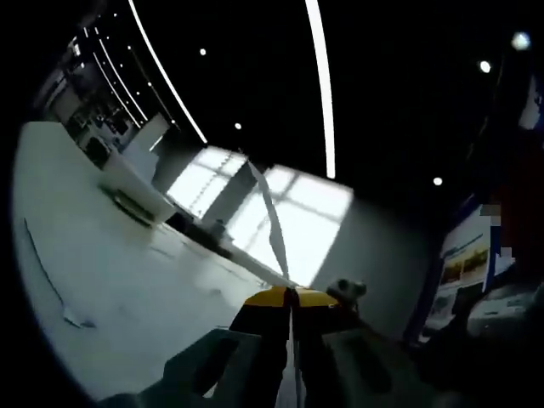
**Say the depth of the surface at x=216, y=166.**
Maybe 13.0 feet.

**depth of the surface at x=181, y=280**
The camera is 1.3 feet from the surface at x=181, y=280.

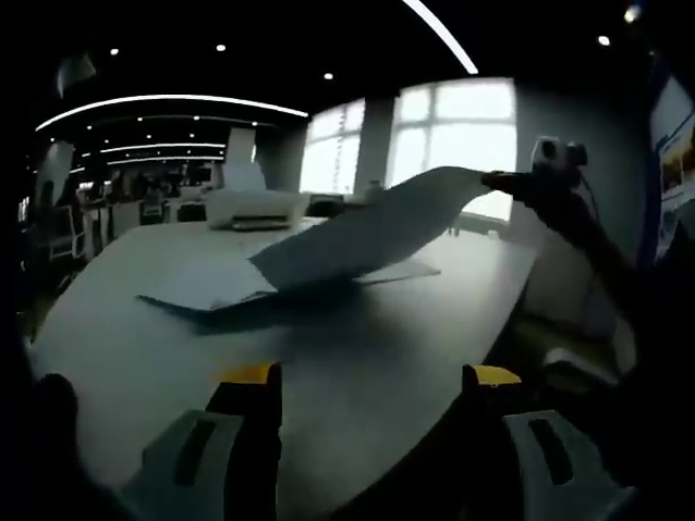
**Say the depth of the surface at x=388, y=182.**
Maybe 9.9 feet.

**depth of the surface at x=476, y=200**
The camera is 7.0 feet from the surface at x=476, y=200.

